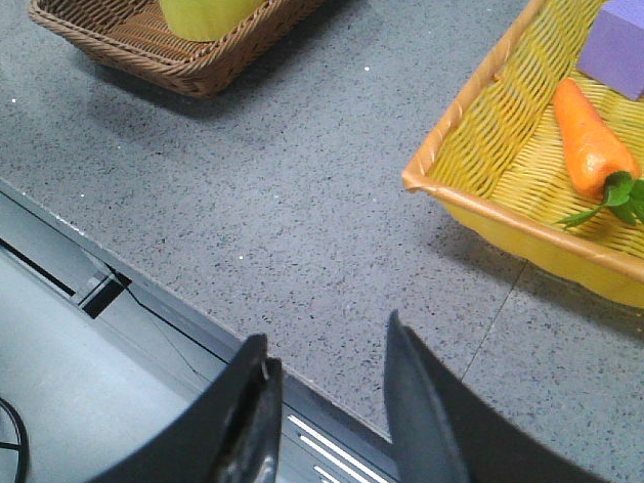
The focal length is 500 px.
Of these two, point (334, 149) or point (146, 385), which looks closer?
point (334, 149)

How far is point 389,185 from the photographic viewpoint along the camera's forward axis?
40.6 cm

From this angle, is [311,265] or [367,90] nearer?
[311,265]

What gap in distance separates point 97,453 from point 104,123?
3.240ft

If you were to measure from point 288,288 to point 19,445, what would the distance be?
3.923ft

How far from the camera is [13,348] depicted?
54.69 inches

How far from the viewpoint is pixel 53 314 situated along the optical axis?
1.44m

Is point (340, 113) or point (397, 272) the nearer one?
point (397, 272)

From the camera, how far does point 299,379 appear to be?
12.67 inches

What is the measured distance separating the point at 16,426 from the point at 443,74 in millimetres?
1302

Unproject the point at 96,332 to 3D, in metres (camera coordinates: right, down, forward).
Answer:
(-0.614, 0.247, 1.388)

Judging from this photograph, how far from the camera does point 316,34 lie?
54.0 cm

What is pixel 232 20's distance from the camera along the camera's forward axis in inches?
20.16

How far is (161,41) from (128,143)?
0.478 feet

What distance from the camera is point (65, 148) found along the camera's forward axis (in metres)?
0.47

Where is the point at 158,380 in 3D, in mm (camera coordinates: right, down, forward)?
(-414, 350, 1288)

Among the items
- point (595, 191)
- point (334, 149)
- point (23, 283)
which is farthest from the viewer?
point (23, 283)

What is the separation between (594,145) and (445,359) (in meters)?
0.17

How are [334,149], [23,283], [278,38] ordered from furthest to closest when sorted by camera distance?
[23,283] → [278,38] → [334,149]

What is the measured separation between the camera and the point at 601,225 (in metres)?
0.34

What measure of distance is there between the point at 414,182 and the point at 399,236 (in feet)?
0.29

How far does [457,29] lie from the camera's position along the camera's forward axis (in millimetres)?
521

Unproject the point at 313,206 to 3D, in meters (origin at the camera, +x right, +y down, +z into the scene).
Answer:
(-0.007, -0.028, 0.402)
